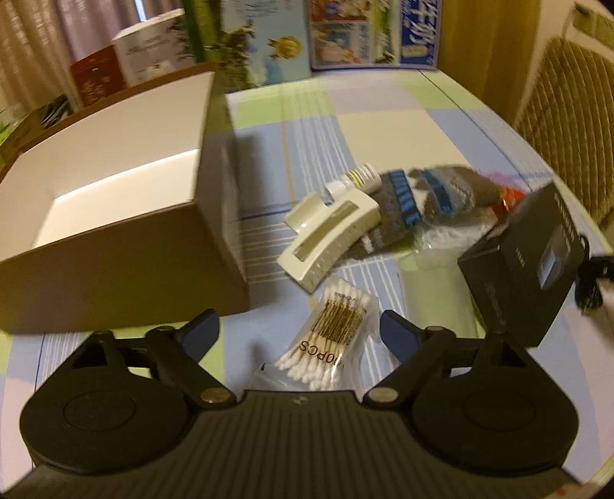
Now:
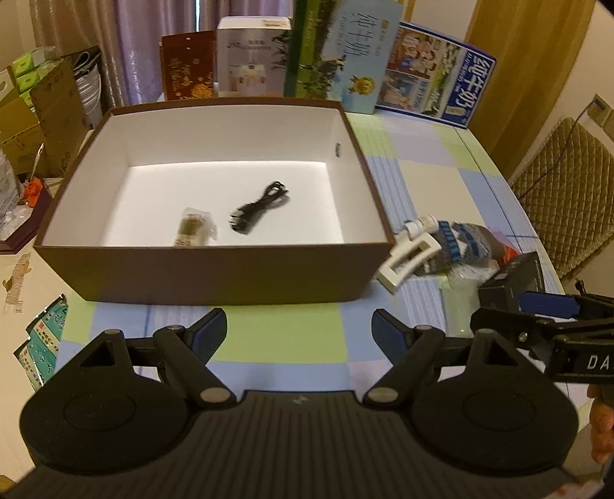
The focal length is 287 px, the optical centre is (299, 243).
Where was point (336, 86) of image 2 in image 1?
[255, 57]
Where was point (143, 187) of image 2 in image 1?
[59, 216]
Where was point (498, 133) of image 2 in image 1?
[483, 74]
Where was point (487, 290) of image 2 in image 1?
[473, 260]
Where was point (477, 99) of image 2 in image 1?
[436, 31]
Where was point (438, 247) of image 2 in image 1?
[373, 205]
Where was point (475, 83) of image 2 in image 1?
[426, 12]
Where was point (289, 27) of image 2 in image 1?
[181, 13]
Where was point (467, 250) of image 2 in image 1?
[430, 200]
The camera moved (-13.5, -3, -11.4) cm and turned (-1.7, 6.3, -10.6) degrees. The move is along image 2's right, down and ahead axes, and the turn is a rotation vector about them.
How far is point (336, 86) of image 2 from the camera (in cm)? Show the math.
In image 1: (255, 57)
Lens distortion: too large to triangulate
Depth by eye: about 51.2 cm
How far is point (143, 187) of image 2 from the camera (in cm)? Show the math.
In image 1: (59, 216)
Lens distortion: too large to triangulate
Depth by eye: about 38.1 cm
